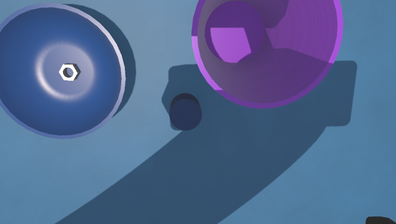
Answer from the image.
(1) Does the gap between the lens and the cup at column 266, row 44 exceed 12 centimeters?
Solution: Yep
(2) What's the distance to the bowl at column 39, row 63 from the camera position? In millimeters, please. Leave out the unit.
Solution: 254
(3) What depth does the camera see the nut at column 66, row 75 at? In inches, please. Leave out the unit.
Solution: 10.0
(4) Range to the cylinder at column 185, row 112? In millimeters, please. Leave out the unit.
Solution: 252
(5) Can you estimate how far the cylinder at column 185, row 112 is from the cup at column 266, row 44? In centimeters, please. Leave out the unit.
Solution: 8.5
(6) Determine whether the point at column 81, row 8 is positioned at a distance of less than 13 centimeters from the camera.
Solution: Nope
